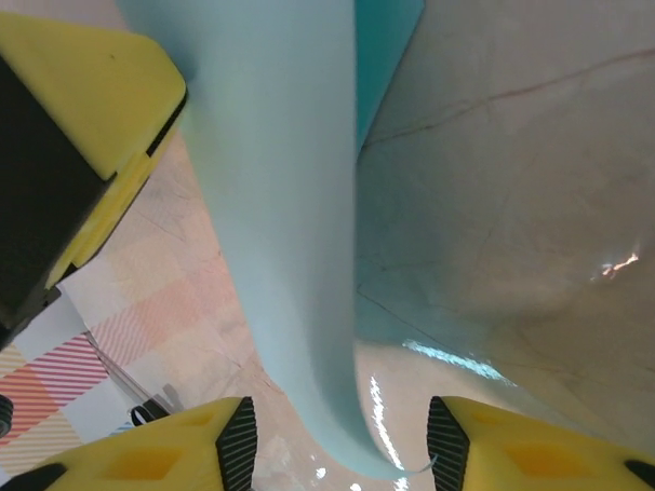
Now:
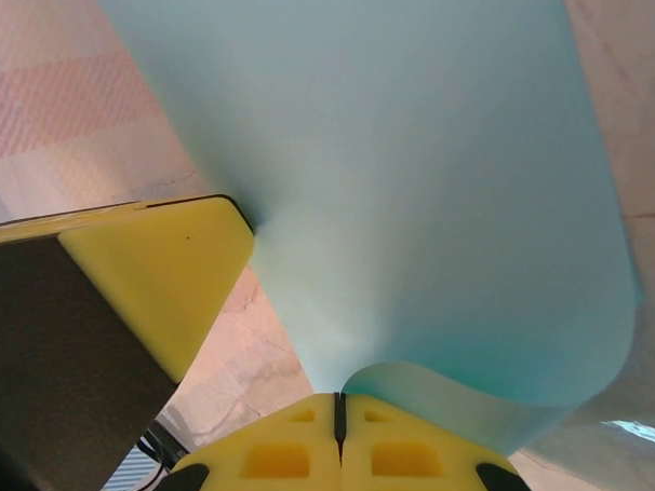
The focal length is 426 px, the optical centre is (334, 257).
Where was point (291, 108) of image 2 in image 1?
[241, 48]
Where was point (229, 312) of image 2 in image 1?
[207, 261]
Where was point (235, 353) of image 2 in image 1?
[215, 304]
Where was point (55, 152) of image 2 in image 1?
hidden
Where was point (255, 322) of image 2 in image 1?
[229, 266]
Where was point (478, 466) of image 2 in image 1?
on the gripper
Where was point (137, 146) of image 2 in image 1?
hidden
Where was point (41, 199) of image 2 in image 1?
hidden
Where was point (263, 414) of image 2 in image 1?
[242, 365]
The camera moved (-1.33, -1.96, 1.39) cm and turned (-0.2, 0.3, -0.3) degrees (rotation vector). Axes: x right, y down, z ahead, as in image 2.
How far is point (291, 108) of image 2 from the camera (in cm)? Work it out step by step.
Same point in image 1: (241, 48)
Lens distortion: small
Without the rotation = (241, 48) rotated by (0.2, -0.3, 0.3) degrees = (240, 45)
Parallax in y = 45 − 108 = -63 px
Pixels from centre = 45 − 257 = -212 px
Depth = (focal length × move down − pixels from centre × move ahead) ÷ parallax = (426 × (-1.96) − (-212) × 1.39) ÷ (-63) = (-834.96 − (-294.68)) ÷ (-63) = -540.28 ÷ (-63) = 8.6 cm
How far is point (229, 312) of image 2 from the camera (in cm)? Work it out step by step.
Same point in image 1: (207, 261)
Lens distortion: small
Without the rotation = (207, 261) rotated by (0.2, -0.3, 0.3) degrees = (205, 259)
Parallax in y = 259 − 312 = -53 px
Pixels from centre = 259 − 257 = 2 px
Depth = (focal length × move down − pixels from centre × move ahead) ÷ parallax = (426 × (-1.96) − 2 × 1.39) ÷ (-53) = (-834.96 − 2.78) ÷ (-53) = -837.74 ÷ (-53) = 15.8 cm
